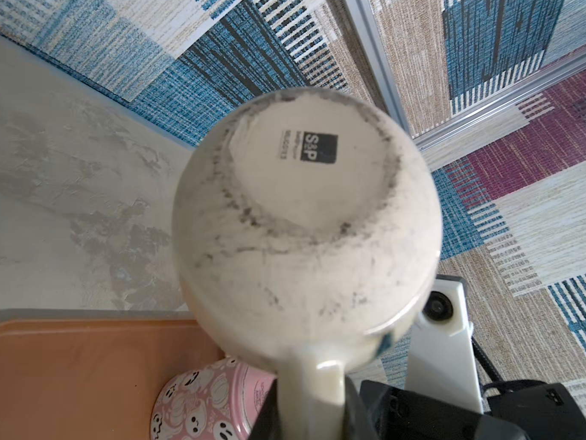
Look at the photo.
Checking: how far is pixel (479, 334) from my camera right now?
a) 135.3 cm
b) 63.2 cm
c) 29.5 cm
b

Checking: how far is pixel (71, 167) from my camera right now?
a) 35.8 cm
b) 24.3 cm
a

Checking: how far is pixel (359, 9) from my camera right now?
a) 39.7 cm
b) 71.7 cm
a

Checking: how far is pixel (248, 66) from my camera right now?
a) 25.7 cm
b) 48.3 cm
b

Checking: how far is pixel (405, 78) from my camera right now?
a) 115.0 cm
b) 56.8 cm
b

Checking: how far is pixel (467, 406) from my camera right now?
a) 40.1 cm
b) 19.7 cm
b

